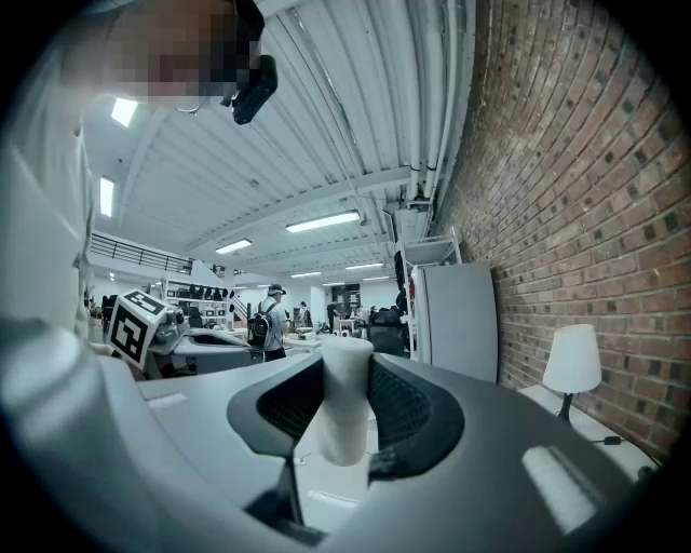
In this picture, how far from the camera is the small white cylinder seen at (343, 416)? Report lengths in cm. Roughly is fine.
approx. 9 centimeters

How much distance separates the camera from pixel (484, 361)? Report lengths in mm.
approx. 823 millimeters

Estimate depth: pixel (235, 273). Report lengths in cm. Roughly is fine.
approx. 433 centimeters

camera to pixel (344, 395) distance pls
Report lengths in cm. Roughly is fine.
approx. 9 centimeters

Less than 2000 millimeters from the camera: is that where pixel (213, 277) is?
no

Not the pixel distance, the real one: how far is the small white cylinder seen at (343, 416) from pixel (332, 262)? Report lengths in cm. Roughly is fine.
approx. 416 centimeters

